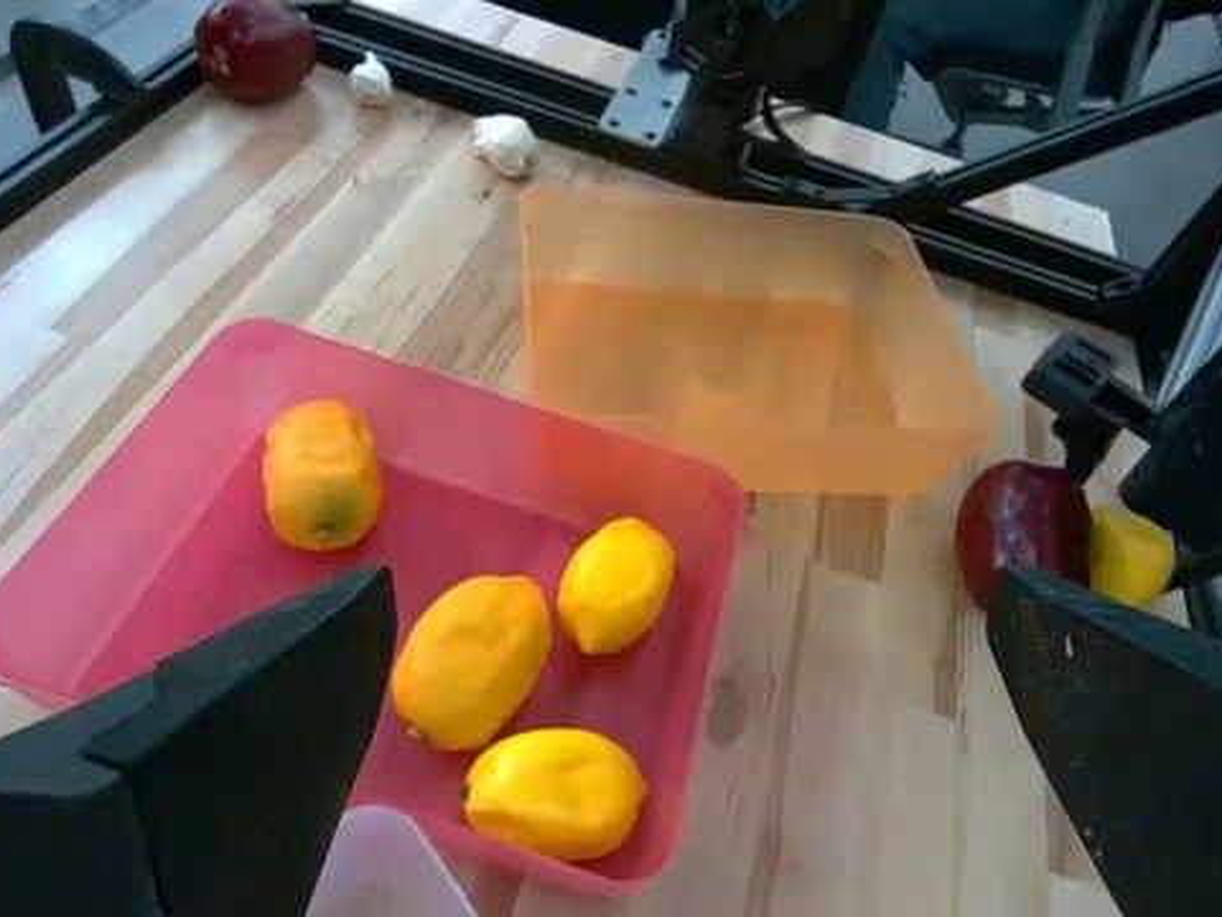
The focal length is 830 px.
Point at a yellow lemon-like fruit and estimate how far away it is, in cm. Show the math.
Location: (556, 790)
Edge pixels: (475, 762), (636, 816)
Size in the image = sqrt((636 - 475)^2 + (816 - 762)^2) = 170 px
Actual size: about 6.4 cm
Distance = focal length * actual size / size in the image = 830 * 6.4 / 170 = 31.2 cm
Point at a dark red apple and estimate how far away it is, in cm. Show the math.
Location: (268, 75)
Edge pixels: (197, 52), (314, 52)
Size in the image = 314 - 197 = 117 px
Actual size: about 7.8 cm
Distance = focal length * actual size / size in the image = 830 * 7.8 / 117 = 55.3 cm
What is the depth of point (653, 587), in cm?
36.7
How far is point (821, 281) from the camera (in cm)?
57.5
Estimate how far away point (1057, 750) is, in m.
0.09
